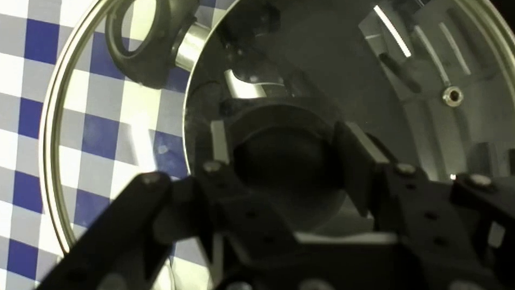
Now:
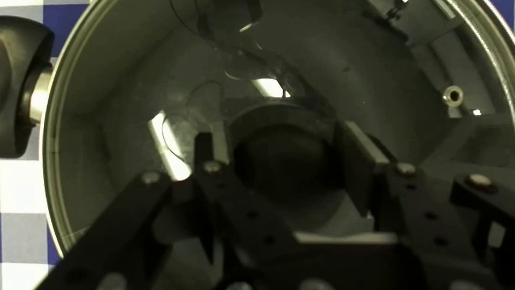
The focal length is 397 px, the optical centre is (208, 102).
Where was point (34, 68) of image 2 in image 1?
[187, 21]
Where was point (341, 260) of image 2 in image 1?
on the gripper
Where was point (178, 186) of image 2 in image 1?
on the gripper
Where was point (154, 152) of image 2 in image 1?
hidden
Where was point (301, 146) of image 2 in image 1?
moved
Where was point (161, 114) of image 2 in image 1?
hidden
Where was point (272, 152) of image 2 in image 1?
moved
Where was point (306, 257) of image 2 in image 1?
on the gripper
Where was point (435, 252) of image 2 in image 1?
on the gripper
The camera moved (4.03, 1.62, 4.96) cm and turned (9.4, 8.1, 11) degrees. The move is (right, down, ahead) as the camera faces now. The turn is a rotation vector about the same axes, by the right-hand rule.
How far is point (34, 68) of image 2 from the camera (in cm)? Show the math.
In image 1: (187, 21)
Lens distortion: small
Corrected for the turn = (187, 21) rotated by (-9.4, -8.1, -11) degrees = (122, 97)
Parallax in x = 122 - 34 = 88 px
Pixels from centre = 122 - 208 = -86 px
Depth = (focal length × move right - pixels from centre × move ahead) / parallax = (397 × 4.03 - (-86) × 4.96) / 88 = (1599.91 - (-426.56)) / 88 = 2026.47 / 88 = 23.0 cm
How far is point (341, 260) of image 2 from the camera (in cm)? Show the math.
In image 1: it moves with the camera, so can't triangulate
Estimated depth ≈ 9.1 cm
